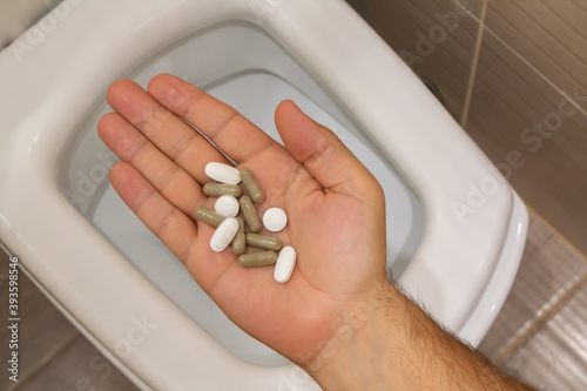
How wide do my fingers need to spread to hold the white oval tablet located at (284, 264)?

The white oval tablet located at (284, 264): about 1.0 cm.

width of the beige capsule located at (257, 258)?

0.8 cm or so.

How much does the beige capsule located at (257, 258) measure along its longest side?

It's 2.2 cm long.

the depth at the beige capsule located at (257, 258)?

56.1 cm.

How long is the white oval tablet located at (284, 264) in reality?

It's about 2.1 cm long.

